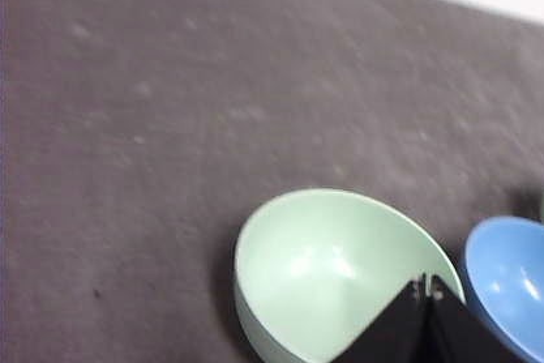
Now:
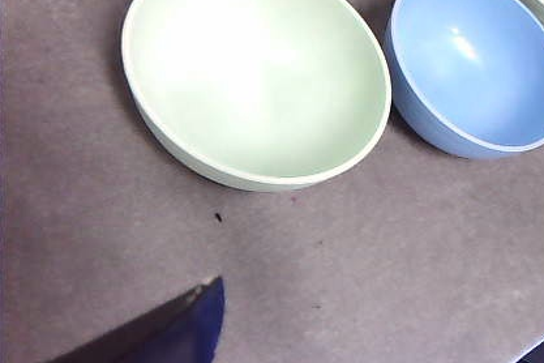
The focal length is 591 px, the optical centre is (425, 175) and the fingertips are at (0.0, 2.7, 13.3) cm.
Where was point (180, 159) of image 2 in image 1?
[265, 359]
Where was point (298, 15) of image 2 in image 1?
[383, 245]
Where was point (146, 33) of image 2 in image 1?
[256, 245]
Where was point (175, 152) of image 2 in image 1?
[263, 348]
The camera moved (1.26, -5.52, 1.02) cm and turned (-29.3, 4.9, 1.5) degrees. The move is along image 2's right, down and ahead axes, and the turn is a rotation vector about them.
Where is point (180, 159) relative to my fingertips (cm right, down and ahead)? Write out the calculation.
In image 1: (265, 359)
Lens distortion: small
Corrected for the turn = (265, 359) rotated by (29.3, -4.9, -1.5) degrees = (214, 55)
Parallax in y = 55 - 159 = -104 px
Pixels from centre = 55 - 175 = -120 px
Depth = (focal length * move down - pixels from centre * move ahead) / parallax = (591 * (-5.52) - (-120) * 1.02) / (-104) = (-3262.32 - (-122.4)) / (-104) = -3139.92 / (-104) = 30.2 cm
Right of the camera = (x - centre x) * depth / focal length = (180 - 425) * 30.2 / 591 = -12.5 cm
Down from the camera = (y - centre y) * depth / focal length = (159 - 175) * 30.2 / 591 = -0.8 cm
From the fingertips = (right, down, depth) - fingertips = (-12.5, -0.8, 30.2) - (0.0, 2.7, 13.3) = (-12.5, -3.5, 16.9) cm
Between the fingers? no
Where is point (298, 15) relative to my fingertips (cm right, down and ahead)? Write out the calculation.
In image 1: (383, 245)
Lens distortion: small
Corrected for the turn = (383, 245) rotated by (29.3, -4.9, -1.5) degrees = (323, -69)
Parallax in y = -69 - 15 = -84 px
Pixels from centre = -69 - 175 = -244 px
Depth = (focal length * move down - pixels from centre * move ahead) / parallax = (591 * (-5.52) - (-244) * 1.02) / (-84) = (-3262.32 - (-248.88)) / (-84) = -3013.44 / (-84) = 35.9 cm
Right of the camera = (x - centre x) * depth / focal length = (298 - 425) * 35.9 / 591 = -7.7 cm
Down from the camera = (y - centre y) * depth / focal length = (15 - 175) * 35.9 / 591 = -9.7 cm
From the fingertips = (right, down, depth) - fingertips = (-7.7, -9.7, 35.9) - (0.0, 2.7, 13.3) = (-7.7, -12.4, 22.6) cm
Between the fingers? no
